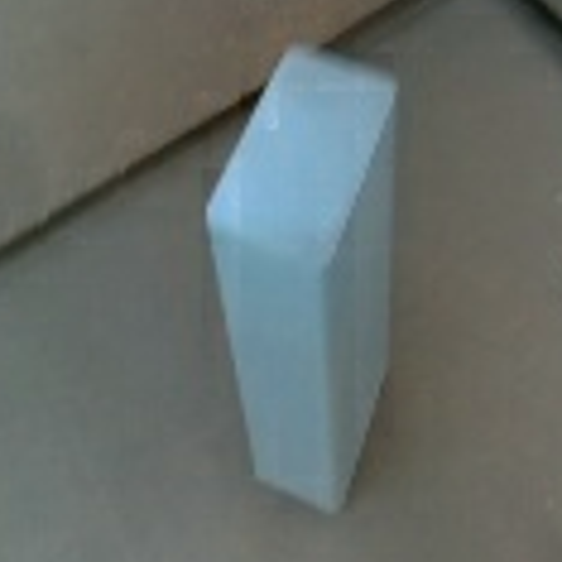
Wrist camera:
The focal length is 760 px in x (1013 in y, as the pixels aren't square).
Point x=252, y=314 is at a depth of 195 mm.
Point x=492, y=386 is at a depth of 264 mm.
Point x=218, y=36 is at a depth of 328 mm.
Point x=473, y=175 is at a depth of 309 mm.
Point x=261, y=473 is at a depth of 254 mm.
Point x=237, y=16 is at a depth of 331 mm.
